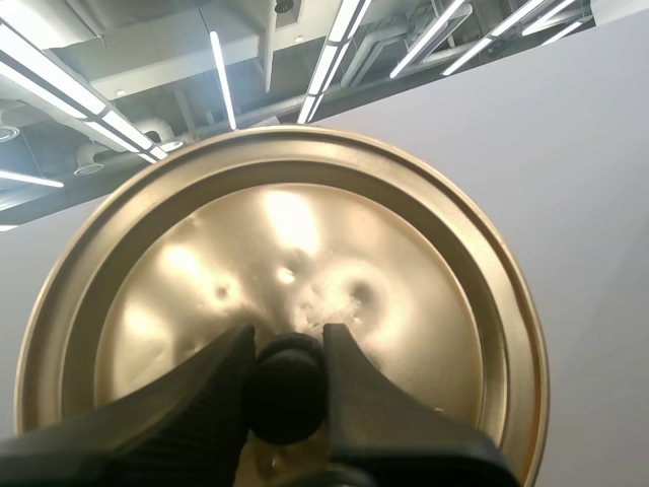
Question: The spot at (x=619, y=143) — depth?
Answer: 52.6 centimetres.

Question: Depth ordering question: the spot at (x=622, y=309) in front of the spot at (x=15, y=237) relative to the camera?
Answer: No.

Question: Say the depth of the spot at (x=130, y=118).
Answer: About 325.0 centimetres.

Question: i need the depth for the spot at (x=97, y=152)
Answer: Somewhere near 306.3 centimetres.

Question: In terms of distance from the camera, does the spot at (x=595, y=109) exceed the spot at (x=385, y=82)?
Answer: No.

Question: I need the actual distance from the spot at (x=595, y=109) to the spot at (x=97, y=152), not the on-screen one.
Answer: 339.4 centimetres or so.

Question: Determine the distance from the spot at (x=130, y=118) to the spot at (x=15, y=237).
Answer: Roughly 333.7 centimetres.

